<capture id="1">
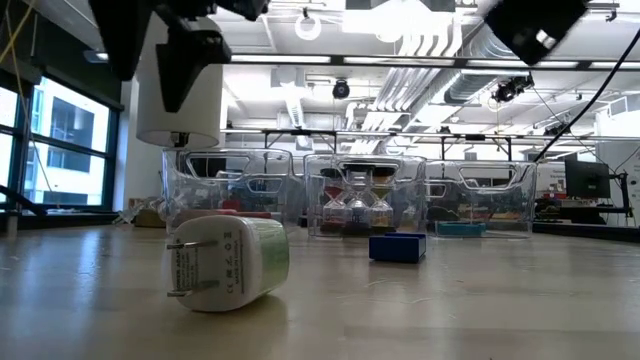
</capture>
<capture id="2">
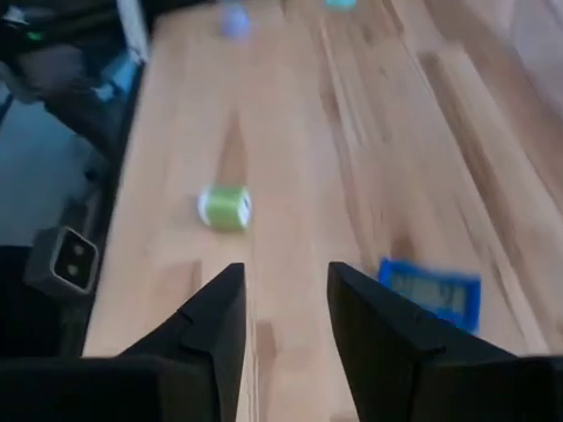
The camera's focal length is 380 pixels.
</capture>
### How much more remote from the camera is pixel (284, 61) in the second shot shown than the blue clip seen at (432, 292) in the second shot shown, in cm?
18.6 cm farther.

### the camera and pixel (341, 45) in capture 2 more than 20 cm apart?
Yes

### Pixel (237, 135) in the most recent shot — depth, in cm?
38.3 cm from the camera.

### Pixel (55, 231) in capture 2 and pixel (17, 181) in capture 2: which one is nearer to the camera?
Going with pixel (55, 231) in capture 2.

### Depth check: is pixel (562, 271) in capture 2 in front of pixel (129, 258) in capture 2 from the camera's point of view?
Yes

